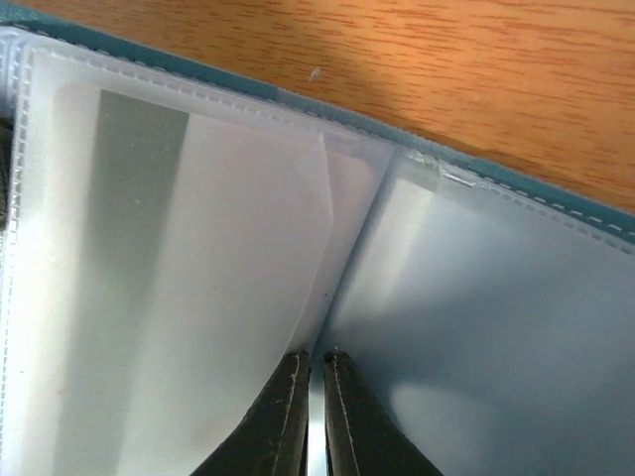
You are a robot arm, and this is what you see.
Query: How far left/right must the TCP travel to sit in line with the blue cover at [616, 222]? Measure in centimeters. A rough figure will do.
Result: 5 cm to the right to line up with the blue cover at [616, 222].
